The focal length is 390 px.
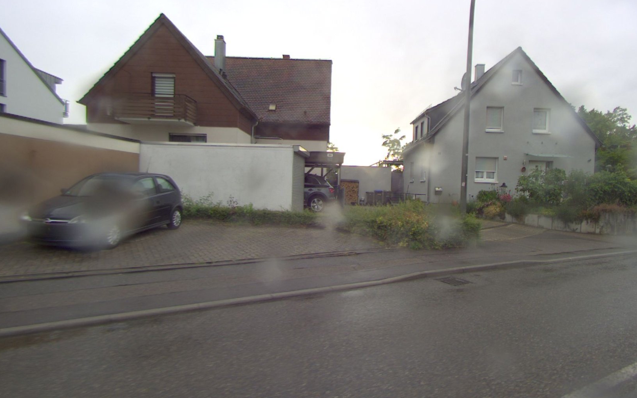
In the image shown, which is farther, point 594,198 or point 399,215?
point 594,198

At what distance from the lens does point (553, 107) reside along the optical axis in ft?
66.2

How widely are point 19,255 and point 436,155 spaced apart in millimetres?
18103

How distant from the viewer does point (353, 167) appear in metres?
27.3

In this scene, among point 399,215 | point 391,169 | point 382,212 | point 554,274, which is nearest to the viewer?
point 554,274

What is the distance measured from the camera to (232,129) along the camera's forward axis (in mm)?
18704

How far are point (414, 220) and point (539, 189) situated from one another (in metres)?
9.94

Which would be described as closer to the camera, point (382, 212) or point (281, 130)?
point (382, 212)

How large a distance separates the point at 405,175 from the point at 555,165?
1205 cm

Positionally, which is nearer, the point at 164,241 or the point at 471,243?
the point at 164,241

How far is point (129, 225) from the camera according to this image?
8429mm

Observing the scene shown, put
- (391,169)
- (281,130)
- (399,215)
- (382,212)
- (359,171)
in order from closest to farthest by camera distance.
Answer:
1. (399,215)
2. (382,212)
3. (281,130)
4. (359,171)
5. (391,169)

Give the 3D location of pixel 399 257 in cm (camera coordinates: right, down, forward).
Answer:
(169, 117, 799)

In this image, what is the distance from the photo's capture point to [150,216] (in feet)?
30.3

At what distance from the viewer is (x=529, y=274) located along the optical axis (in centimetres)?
731

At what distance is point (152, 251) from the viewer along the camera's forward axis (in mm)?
7577

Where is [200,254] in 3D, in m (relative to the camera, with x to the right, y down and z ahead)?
(-2.23, 1.01, 7.45)

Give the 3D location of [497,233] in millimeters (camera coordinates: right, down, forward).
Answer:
(6020, 1113, 12711)

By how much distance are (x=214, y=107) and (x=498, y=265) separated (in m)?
14.9

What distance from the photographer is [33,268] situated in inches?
272

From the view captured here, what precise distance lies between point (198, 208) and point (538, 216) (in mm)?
13205

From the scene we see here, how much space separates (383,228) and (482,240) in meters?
3.19

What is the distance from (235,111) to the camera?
61.2 ft
